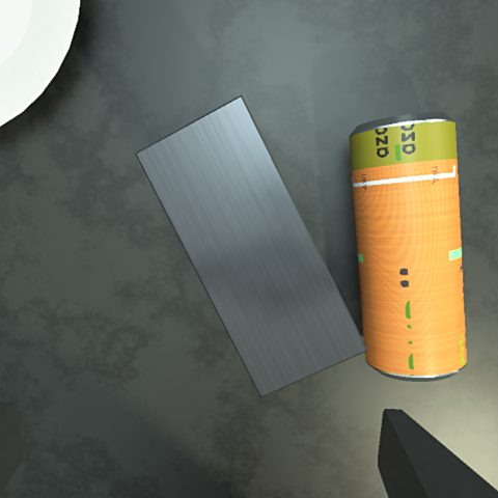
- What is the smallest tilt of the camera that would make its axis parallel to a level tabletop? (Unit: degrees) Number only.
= 81
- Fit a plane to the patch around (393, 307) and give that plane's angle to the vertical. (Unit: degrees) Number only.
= 58
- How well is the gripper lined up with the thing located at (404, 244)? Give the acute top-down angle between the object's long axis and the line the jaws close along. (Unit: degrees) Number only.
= 83
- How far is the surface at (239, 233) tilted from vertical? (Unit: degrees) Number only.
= 90
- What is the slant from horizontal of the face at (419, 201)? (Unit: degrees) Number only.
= 1
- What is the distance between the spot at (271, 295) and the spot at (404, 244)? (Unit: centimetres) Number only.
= 7
